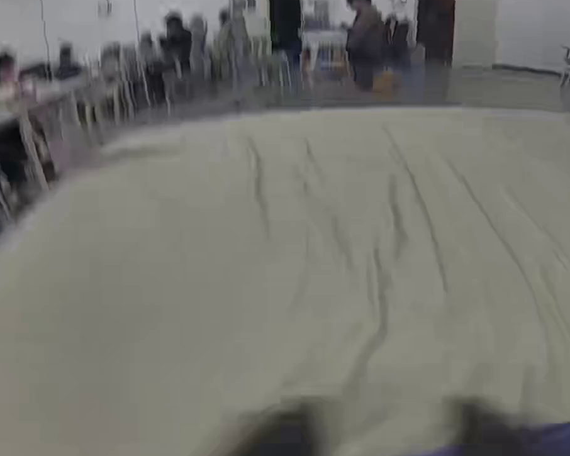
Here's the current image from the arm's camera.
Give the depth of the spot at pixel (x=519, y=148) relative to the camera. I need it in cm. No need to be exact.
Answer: 83 centimeters
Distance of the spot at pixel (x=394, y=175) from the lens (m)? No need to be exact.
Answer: 0.74 meters
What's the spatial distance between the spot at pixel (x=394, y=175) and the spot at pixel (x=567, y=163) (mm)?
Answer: 497 millimeters
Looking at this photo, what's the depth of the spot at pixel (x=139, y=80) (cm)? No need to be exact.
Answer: 473 centimeters
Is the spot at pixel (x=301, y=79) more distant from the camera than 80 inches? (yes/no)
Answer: yes
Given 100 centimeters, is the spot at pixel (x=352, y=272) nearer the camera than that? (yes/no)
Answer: yes
